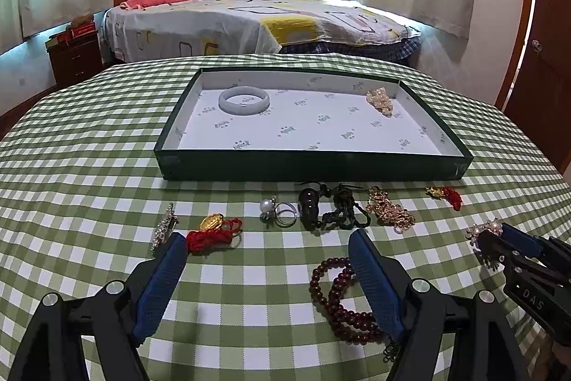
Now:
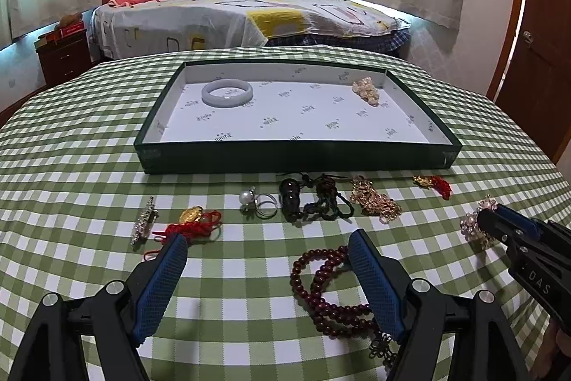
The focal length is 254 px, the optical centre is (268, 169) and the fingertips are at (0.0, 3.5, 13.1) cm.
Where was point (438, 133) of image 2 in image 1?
[449, 145]
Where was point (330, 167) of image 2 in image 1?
[347, 177]
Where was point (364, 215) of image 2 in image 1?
[379, 225]
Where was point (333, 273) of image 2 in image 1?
[351, 281]
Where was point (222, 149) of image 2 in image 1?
[241, 157]
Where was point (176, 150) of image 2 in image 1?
[195, 157]
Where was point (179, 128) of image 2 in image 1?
[197, 135]
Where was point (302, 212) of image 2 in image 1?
[321, 221]
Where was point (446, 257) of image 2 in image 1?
[456, 266]
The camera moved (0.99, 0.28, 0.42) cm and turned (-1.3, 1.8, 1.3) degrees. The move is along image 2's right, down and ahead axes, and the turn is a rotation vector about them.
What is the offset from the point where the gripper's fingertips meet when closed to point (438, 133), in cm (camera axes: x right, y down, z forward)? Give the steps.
Same point in image 1: (449, 145)
Lens distortion: too large to triangulate
Depth by eye ≈ 25.9 cm
Right of the camera ≈ 20.9 cm
Down from the camera ≈ -4.4 cm
Offset = (right, down, depth) - fingertips = (20.9, -4.4, 25.9) - (0.0, 3.5, 13.1) = (20.9, -7.9, 12.8) cm
Is that point where the fingertips would close? no
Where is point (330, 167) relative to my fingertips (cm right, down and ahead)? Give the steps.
Same point in image 1: (347, 177)
Lens distortion: small
With the camera's turn undone = (347, 177) rotated by (1.3, -1.8, -1.3) degrees = (338, 170)
Shift in x = 338 - 330 = 8 px, too small to triangulate
Depth by eye ≈ 22.4 cm
Right of the camera = (x - centre x) · depth / focal length = (330 - 268) · 22.4 / 254 = 5.5 cm
Down from the camera = (y - centre y) · depth / focal length = (167 - 169) · 22.4 / 254 = -0.2 cm
Offset = (right, down, depth) - fingertips = (5.5, -0.2, 22.4) - (0.0, 3.5, 13.1) = (5.5, -3.7, 9.3) cm
Is that point where the fingertips would close? no
